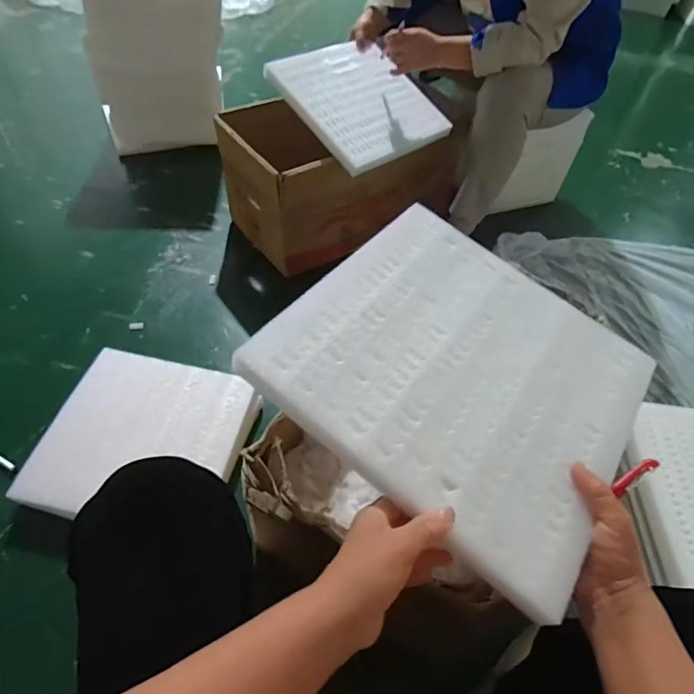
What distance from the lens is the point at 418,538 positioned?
0.348 m

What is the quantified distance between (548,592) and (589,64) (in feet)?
4.089

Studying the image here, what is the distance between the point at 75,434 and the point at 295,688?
0.699m

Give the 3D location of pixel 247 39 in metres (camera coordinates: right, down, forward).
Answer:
(-0.468, -1.447, 2.169)

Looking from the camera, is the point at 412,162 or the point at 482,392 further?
the point at 412,162

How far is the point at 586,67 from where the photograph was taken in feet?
3.701

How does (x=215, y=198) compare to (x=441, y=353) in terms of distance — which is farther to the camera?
(x=215, y=198)

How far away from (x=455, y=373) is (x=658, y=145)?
2108 mm

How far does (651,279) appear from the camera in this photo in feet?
4.373

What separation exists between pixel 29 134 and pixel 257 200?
100.6cm

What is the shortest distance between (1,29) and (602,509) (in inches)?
107.92

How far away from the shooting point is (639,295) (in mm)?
1299

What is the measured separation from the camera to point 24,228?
1270mm

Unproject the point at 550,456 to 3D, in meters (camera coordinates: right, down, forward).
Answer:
(0.193, 0.104, 0.437)

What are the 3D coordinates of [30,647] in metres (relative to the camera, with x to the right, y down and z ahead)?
(-0.505, 0.479, 0.737)

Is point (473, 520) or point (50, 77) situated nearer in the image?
point (473, 520)

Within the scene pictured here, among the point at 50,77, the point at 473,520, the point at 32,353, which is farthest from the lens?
the point at 50,77

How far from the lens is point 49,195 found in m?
1.362

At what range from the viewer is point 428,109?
114.5 cm

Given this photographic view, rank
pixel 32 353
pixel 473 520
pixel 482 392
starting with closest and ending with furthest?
pixel 473 520
pixel 482 392
pixel 32 353

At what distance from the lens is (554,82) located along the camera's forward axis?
1.110m

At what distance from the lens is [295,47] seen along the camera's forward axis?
2.144 metres

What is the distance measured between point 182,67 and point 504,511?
1636 mm
